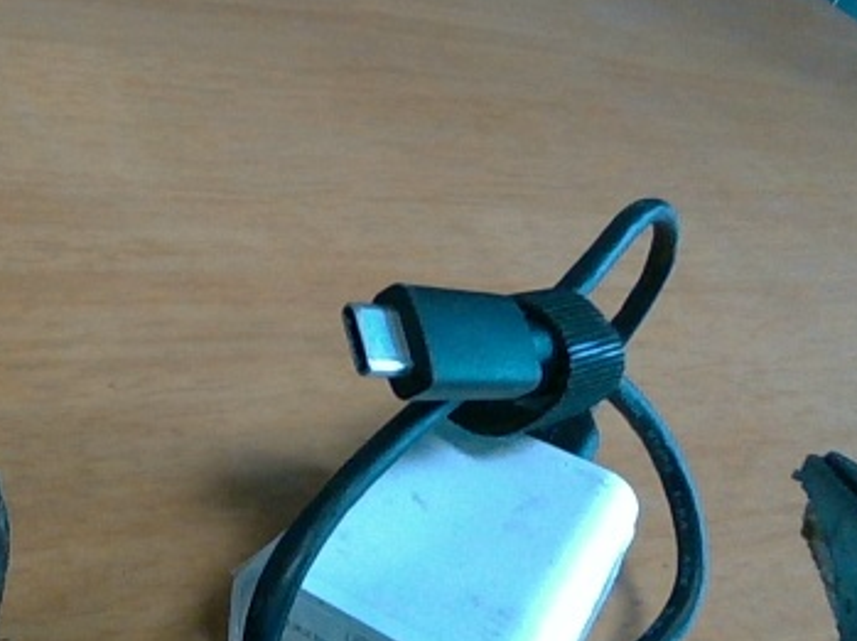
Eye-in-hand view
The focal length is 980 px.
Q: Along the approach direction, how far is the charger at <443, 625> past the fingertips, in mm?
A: 5
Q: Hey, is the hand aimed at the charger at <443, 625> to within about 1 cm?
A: no
